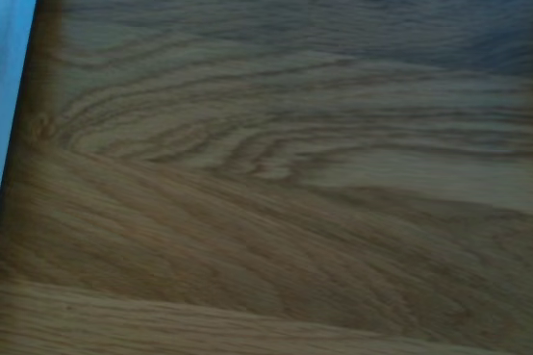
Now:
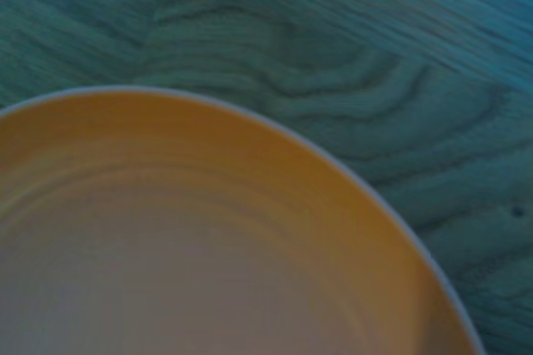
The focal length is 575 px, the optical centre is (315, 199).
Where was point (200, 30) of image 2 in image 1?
out of view
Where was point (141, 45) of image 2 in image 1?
out of view
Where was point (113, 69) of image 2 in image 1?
out of view
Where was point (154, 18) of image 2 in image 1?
out of view
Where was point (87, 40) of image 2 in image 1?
out of view
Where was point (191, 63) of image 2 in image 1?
out of view
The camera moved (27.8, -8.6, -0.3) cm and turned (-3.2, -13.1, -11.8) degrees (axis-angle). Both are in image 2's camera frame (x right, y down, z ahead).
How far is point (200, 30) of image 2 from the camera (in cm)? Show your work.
Same point in image 1: out of view, so can't triangulate
Estimated depth ≈ 16.8 cm
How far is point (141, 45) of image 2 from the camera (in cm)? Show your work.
Same point in image 1: out of view, so can't triangulate
Estimated depth ≈ 17.2 cm
